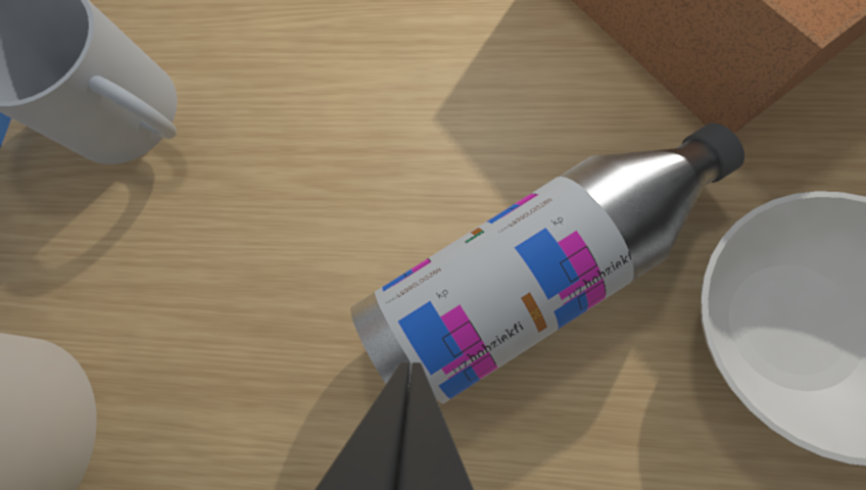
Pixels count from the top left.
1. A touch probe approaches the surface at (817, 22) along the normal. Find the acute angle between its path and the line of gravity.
~0°
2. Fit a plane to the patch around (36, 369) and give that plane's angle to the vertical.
~4°
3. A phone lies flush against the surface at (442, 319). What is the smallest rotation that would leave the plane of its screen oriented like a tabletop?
~3°
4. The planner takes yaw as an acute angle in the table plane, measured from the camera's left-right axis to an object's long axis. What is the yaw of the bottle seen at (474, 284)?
~32°
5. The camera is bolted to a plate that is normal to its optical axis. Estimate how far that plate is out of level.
~16°
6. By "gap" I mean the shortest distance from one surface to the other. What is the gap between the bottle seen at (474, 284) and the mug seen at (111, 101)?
~17 cm
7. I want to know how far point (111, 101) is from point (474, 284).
~26 cm
